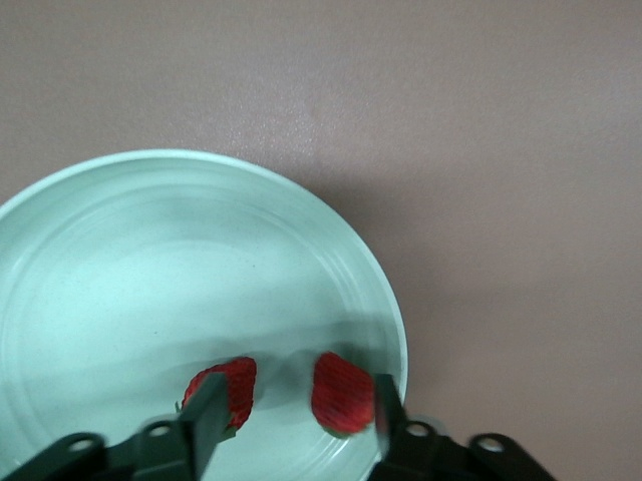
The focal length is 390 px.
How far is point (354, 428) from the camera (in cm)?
17.0
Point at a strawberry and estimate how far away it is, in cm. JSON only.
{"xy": [342, 388], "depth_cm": 17.5}
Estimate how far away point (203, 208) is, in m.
0.174
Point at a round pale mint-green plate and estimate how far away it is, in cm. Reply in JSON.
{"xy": [154, 266], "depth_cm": 17.8}
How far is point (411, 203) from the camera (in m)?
0.194
